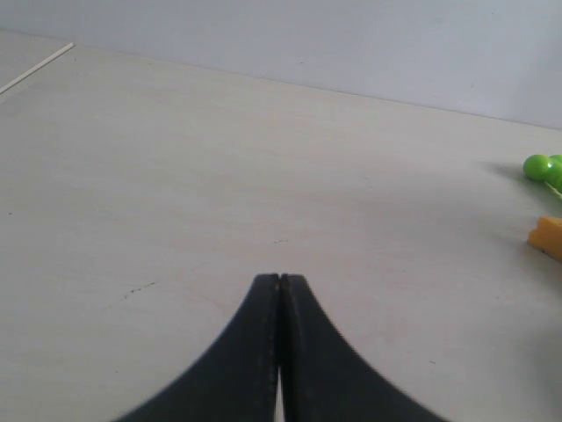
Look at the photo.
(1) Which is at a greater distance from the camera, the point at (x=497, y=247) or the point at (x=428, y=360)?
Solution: The point at (x=497, y=247).
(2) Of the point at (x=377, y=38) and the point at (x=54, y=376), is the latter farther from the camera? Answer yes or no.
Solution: No.
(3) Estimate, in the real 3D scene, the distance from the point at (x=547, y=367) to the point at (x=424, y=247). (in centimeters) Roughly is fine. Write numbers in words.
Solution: Thirteen centimetres.
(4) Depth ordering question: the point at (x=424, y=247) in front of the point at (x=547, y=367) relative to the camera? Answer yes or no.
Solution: No.
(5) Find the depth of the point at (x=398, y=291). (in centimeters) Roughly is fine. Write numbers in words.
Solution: Thirty-four centimetres.
